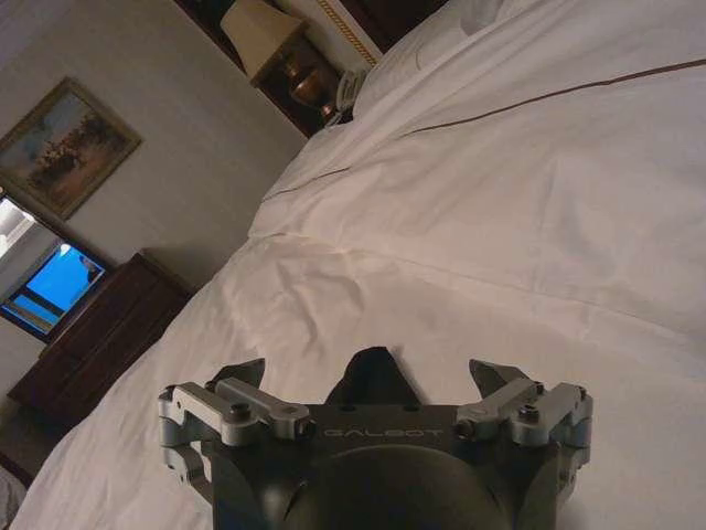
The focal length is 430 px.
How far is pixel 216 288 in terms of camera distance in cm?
136.1

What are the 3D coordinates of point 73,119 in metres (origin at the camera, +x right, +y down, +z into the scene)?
(-1.936, -1.050, 3.016)

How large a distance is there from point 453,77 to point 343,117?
1530mm

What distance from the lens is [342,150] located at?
88.5 cm

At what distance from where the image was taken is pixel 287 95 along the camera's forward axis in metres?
3.37

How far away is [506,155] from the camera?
1.290ft

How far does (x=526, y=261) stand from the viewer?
1.111 feet

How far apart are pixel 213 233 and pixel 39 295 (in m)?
1.27

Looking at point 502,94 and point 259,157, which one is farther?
point 259,157

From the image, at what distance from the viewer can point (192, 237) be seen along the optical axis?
11.136 feet

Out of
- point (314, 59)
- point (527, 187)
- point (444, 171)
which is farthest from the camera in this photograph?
point (314, 59)

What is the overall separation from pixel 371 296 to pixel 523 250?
0.27 meters

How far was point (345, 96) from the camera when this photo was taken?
6.910 ft

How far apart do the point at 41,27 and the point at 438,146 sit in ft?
11.70

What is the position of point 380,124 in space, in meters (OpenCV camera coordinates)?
(0.056, -0.254, 0.760)

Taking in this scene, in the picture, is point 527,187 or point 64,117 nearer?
point 527,187

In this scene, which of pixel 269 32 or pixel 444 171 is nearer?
pixel 444 171

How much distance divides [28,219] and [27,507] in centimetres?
242.5

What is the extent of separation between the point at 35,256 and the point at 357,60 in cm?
256.1

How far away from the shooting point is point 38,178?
296.9cm

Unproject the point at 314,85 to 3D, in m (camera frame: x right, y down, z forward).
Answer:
(-0.178, -0.986, 2.318)

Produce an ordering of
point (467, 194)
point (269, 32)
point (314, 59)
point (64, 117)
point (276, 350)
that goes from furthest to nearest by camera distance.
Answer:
point (64, 117)
point (314, 59)
point (269, 32)
point (276, 350)
point (467, 194)

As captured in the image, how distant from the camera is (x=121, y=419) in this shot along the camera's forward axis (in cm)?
105.2
